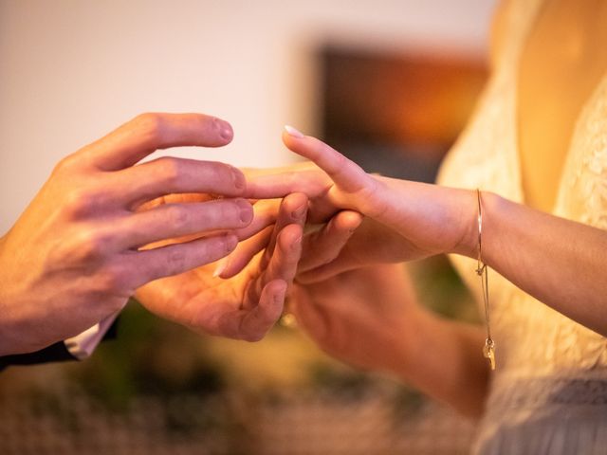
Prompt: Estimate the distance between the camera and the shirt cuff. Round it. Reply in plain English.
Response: Depth: 24 inches.

